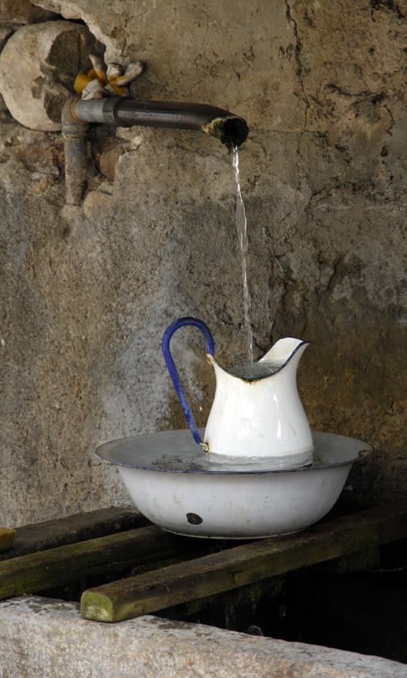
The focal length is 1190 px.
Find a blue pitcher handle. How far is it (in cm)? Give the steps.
Location: (174, 369)
Edges: (183, 318), (195, 441)
Apparent size = sqrt((195 - 183)^2 + (441 - 318)^2) = 124 px
Physical size: about 18.0 cm
Depth = focal length * physical size / apparent size = 1190 * 18.0 / 124 = 172.7 cm
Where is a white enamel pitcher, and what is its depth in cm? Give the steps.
Location: (251, 404)
Edges: (169, 325), (311, 459)
Apparent size = sqrt((311 - 169)^2 + (459 - 325)^2) = 195 px
Physical size: about 27.4 cm
Depth = focal length * physical size / apparent size = 1190 * 27.4 / 195 = 167.2 cm
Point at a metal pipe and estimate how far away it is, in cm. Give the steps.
Location: (131, 117)
Edges: (63, 138), (241, 117)
Apparent size = sqrt((241 - 63)^2 + (138 - 117)^2) = 179 px
Physical size: about 29.2 cm
Depth = focal length * physical size / apparent size = 1190 * 29.2 / 179 = 194.1 cm
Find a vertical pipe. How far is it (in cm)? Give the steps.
Location: (74, 154)
Edges: (71, 98), (77, 204)
Apparent size = sqrt((77 - 71)^2 + (204 - 98)^2) = 106 px
Physical size: about 18.7 cm
Depth = focal length * physical size / apparent size = 1190 * 18.7 / 106 = 209.9 cm
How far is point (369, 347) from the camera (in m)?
1.97
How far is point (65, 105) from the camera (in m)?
2.08
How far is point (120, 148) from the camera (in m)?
2.06
